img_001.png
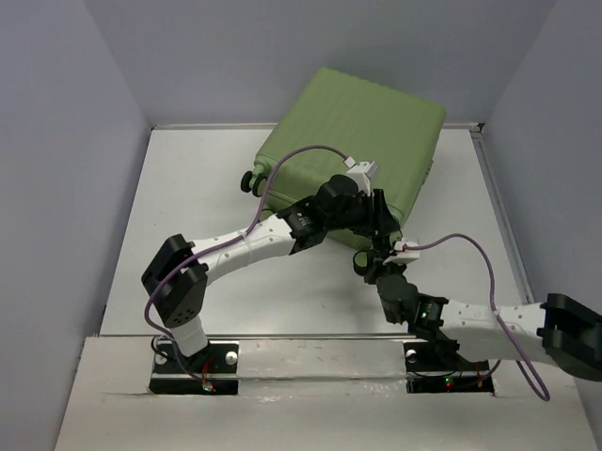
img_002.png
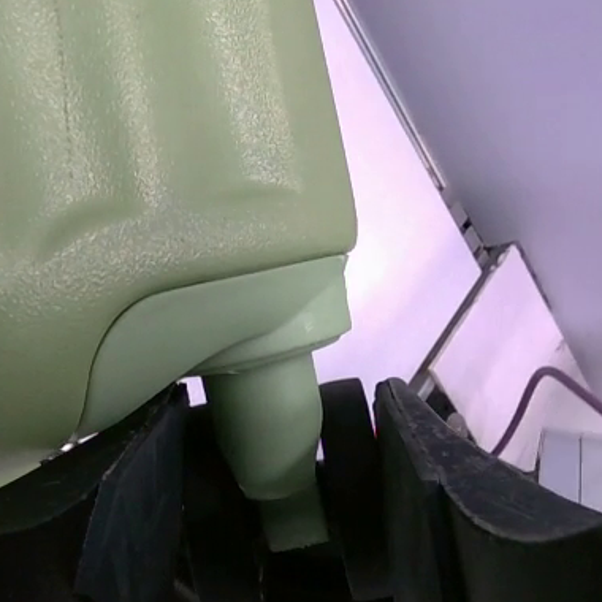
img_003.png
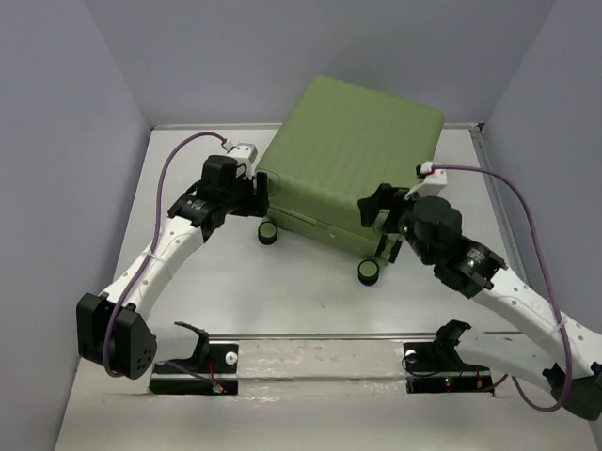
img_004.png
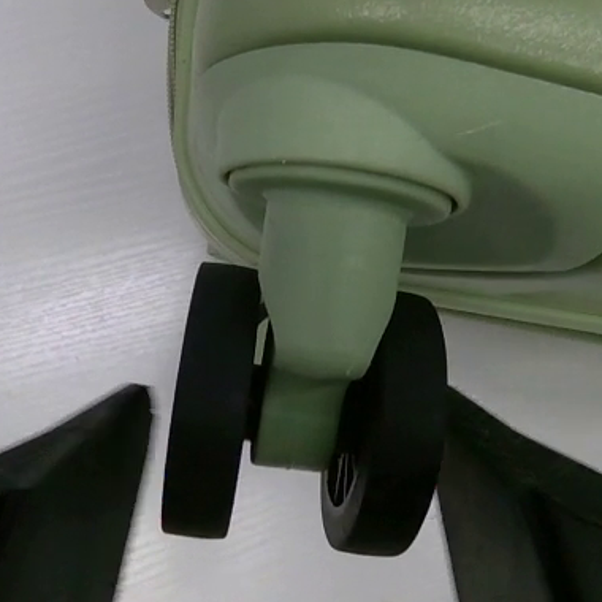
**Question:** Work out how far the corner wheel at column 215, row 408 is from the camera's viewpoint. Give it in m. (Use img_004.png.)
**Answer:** 0.112 metres

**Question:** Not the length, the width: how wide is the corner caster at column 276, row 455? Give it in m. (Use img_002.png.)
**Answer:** 0.018 metres

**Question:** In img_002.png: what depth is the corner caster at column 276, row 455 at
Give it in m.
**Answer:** 0.125 metres

